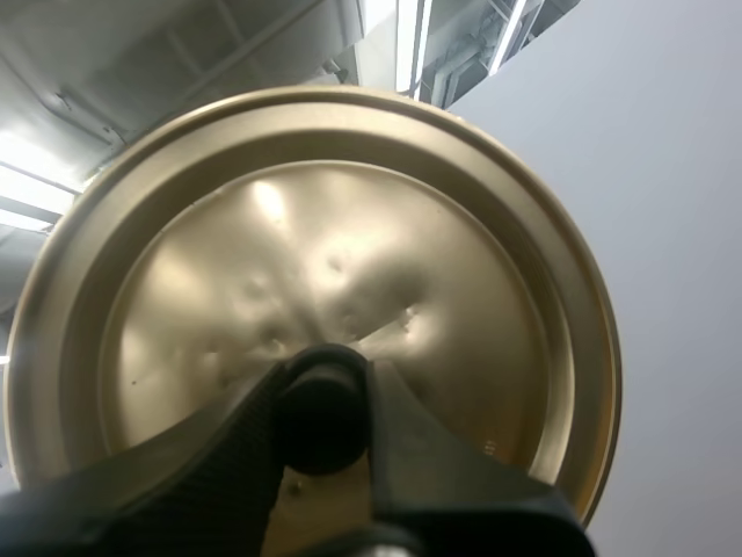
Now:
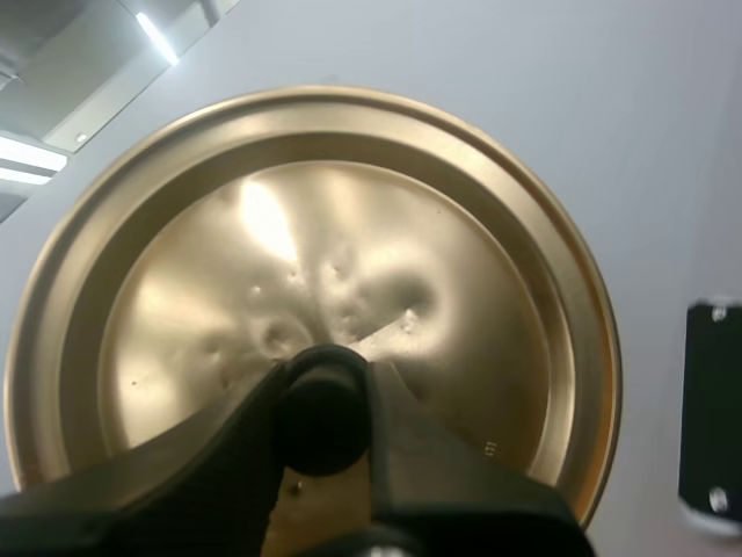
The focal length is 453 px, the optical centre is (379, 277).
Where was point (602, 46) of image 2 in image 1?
[723, 187]
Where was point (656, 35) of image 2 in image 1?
out of view
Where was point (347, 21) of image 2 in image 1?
hidden
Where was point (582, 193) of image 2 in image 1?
[706, 327]
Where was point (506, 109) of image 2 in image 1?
[622, 243]
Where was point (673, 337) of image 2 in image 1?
out of view
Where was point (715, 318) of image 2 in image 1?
out of view
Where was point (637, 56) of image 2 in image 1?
out of view
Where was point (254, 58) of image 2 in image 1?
hidden
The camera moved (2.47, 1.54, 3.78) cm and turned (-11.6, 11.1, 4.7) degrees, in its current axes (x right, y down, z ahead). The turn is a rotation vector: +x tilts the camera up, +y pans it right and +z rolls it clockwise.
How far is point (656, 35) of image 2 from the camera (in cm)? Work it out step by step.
Match in image 1: out of view, so can't triangulate
Estimated depth ≈ 41.8 cm
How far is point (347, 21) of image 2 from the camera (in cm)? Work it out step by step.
Match in image 1: hidden, so can't triangulate
Estimated depth ≈ 37.4 cm
